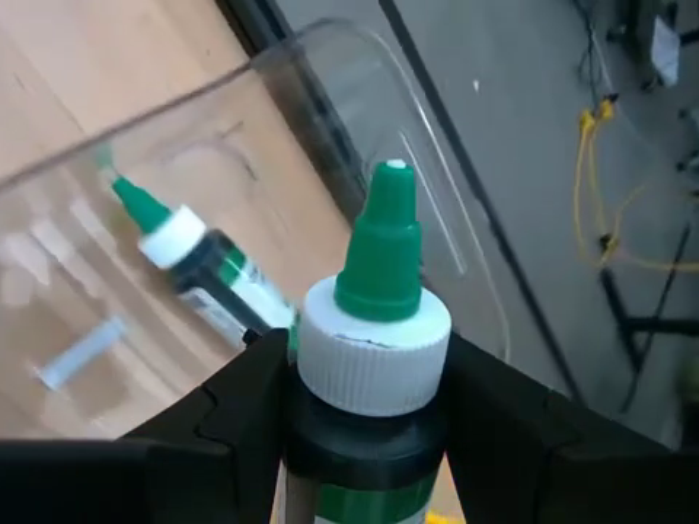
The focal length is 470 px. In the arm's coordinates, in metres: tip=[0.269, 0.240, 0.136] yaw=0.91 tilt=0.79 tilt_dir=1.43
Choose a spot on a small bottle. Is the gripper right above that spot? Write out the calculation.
Small bottle: pixel (374, 328)
Going straight down, the gripper lands at: (131, 311)
Error right in the picture ≈ -0.020 m, after correcting for the viewing angle (in raw pixels, the point is right of the landing spot)
Error up in the picture ≈ 0.008 m, after correcting for the viewing angle (in raw pixels, the point is below the landing spot)
Picture right, in the arm's axes = (cos(yaw), sin(yaw)) = (cos(0.91), sin(0.91)) = (0.614, 0.790)
Picture up, in the arm's axes = (-sin(yaw), cos(yaw)) = (-0.790, 0.614)
Move = error right * picture right + error up * picture up = -0.020 * (0.614, 0.790) + 0.008 * (-0.790, 0.614) = (-0.019, -0.011) m
New position = tip + move = (0.269, 0.240) + (-0.019, -0.011) = (0.250, 0.229) m
Distance to move = sqrt((-0.019)^2 + (-0.011)^2) = 0.022 m
Lined up (within 0.02 m)? 0.022 >= 0.02, so no
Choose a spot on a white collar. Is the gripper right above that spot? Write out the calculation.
White collar: pixel (374, 357)
Going straight down, the gripper lands at: (131, 311)
Error right in the picture ≈ -0.022 m, after correcting for the viewing angle (in raw pixels, the point is right of the landing spot)
Error up in the picture ≈ 0.004 m
Picture right, in the arm's axes = (cos(yaw), sin(yaw)) = (cos(0.91), sin(0.91)) = (0.614, 0.790)
Picture up, in the arm's axes = (-sin(yaw), cos(yaw)) = (-0.790, 0.614)
Move = error right * picture right + error up * picture up = -0.022 * (0.614, 0.790) + 0.004 * (-0.790, 0.614) = (-0.017, -0.015) m
New position = tip + move = (0.269, 0.240) + (-0.017, -0.015) = (0.252, 0.225) m
Distance to move = sqrt((-0.017)^2 + (-0.015)^2) = 0.023 m
Lined up (within 0.02 m)? 0.023 >= 0.02, so no
